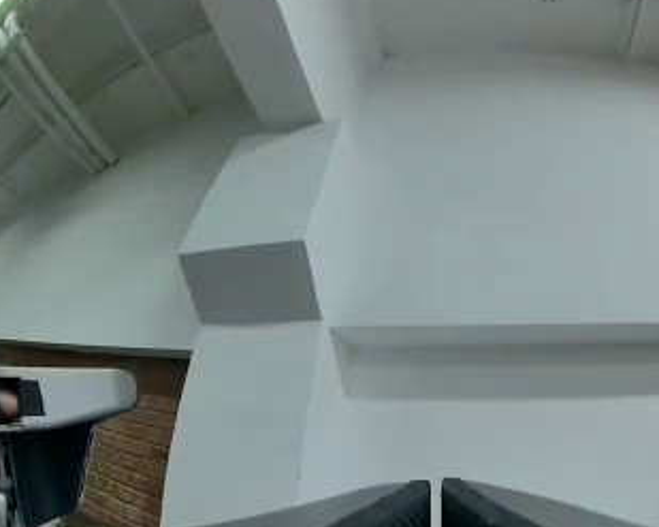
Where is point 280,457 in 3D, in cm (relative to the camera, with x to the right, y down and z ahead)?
(-13.0, 42.3, 65.8)

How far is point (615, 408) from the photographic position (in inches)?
21.65

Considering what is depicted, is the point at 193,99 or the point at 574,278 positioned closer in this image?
the point at 574,278

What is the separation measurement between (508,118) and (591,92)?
0.495m

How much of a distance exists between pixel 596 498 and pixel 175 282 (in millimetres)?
1523

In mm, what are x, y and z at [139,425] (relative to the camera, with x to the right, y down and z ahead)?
(-771, 580, 1141)

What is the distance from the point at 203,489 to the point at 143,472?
0.540 meters

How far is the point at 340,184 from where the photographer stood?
995 millimetres

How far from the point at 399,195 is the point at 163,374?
1103 mm

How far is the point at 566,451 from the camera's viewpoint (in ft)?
1.809

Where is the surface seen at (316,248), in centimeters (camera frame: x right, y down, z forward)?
(-3.2, -3.7, 82.9)

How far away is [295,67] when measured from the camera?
97.5cm

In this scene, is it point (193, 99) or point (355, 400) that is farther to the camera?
point (193, 99)

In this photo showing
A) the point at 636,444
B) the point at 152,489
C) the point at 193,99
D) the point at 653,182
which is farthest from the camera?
the point at 193,99

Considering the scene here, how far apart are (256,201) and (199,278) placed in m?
0.268

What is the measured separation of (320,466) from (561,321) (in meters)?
0.684

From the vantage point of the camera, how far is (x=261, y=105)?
111.6 centimetres

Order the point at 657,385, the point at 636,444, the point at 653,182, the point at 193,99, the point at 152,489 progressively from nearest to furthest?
the point at 636,444
the point at 657,385
the point at 653,182
the point at 152,489
the point at 193,99

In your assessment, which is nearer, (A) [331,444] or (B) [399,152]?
(A) [331,444]

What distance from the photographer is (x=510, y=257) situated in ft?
2.506

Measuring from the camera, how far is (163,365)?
1.243m

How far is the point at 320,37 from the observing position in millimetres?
1087

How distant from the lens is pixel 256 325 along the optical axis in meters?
0.900
